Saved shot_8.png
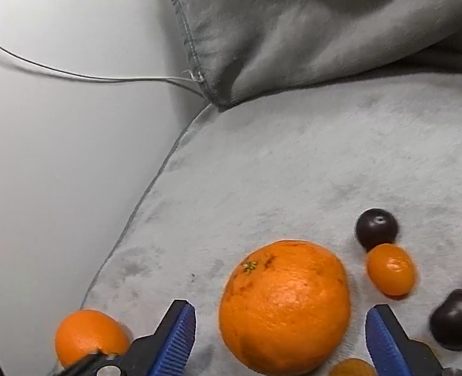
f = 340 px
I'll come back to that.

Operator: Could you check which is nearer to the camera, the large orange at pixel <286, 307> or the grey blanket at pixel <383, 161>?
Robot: the large orange
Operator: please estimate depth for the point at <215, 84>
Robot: 347mm
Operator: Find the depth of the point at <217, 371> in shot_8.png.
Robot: 188mm
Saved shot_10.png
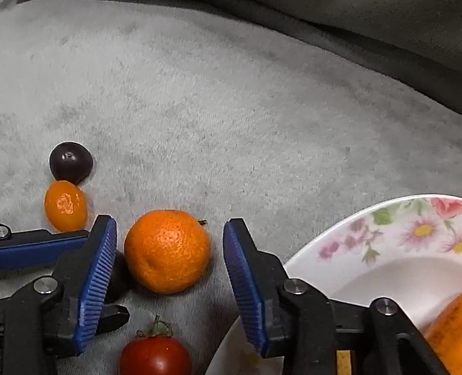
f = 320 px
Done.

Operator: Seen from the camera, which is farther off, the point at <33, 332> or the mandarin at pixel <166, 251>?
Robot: the mandarin at pixel <166, 251>
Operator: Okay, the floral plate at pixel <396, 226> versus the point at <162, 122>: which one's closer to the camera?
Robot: the floral plate at pixel <396, 226>
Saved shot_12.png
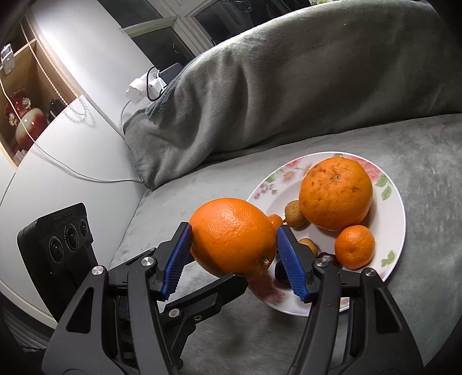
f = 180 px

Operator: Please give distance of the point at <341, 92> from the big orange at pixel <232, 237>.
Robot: 236mm
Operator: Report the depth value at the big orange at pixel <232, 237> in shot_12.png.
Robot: 108mm
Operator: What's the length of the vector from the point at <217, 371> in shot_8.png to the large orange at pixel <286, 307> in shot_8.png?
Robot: 89mm
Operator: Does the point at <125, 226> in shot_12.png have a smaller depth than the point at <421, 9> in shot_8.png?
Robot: no
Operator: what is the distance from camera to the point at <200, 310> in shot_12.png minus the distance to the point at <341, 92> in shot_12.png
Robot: -111mm
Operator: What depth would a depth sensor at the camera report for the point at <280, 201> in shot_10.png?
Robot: 155mm
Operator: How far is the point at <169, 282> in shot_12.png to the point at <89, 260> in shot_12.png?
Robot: 104mm
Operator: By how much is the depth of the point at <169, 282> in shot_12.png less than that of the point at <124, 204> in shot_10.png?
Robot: 91mm
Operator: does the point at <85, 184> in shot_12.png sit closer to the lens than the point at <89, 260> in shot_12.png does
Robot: no
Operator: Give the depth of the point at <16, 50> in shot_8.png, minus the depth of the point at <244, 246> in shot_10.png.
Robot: 171mm
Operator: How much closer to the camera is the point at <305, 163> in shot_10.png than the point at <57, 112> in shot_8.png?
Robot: 159mm
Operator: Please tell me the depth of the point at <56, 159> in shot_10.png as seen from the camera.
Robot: 153mm
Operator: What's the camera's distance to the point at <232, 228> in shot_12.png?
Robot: 111mm
